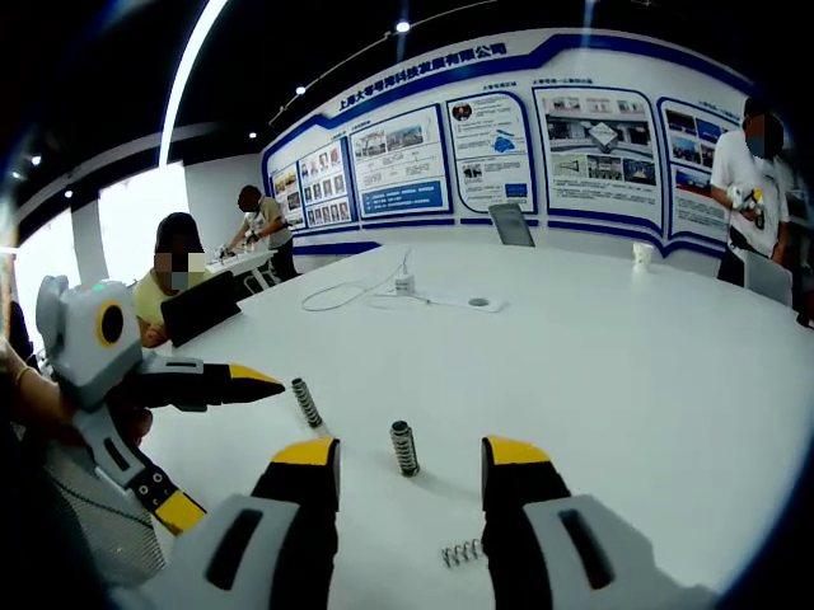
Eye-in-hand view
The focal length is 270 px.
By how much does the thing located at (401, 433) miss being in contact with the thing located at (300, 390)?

10.6 cm

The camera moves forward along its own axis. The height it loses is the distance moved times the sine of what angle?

22 degrees

